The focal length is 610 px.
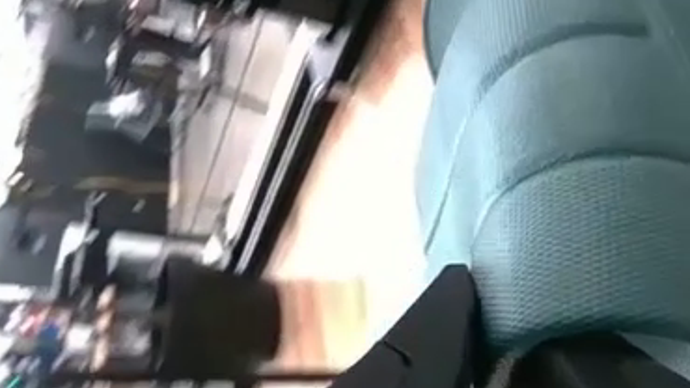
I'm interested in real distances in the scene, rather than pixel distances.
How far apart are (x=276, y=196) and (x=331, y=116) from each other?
10.4cm

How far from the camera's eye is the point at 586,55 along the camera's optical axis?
0.10m

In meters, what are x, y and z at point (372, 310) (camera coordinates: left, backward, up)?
(-0.019, -0.400, -0.077)

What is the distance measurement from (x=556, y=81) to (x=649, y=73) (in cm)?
1.5

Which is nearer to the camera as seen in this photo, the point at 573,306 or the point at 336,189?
the point at 573,306

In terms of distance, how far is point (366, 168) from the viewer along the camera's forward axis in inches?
17.66

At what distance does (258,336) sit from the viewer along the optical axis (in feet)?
1.80

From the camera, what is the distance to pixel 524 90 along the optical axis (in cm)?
9.9

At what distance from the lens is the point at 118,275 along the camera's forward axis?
14.242 feet

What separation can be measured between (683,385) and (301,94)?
0.54 m

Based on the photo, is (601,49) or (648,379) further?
(601,49)

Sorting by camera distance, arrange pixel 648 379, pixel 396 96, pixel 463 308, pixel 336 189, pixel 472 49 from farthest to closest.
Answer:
pixel 336 189
pixel 396 96
pixel 472 49
pixel 463 308
pixel 648 379

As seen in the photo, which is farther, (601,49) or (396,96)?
(396,96)

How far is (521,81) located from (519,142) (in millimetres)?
13

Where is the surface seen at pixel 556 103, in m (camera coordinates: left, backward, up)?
(-0.034, -0.094, 0.015)

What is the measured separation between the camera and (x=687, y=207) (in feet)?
0.26

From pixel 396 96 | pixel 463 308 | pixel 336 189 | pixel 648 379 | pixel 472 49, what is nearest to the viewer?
pixel 648 379

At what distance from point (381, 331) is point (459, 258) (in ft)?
0.95

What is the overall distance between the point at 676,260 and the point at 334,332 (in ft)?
1.29

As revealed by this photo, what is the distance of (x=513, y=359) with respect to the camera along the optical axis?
3.25 inches

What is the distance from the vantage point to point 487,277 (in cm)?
8.8

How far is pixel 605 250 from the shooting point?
0.250 ft

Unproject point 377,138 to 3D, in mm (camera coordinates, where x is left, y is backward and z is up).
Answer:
(-25, -435, 39)
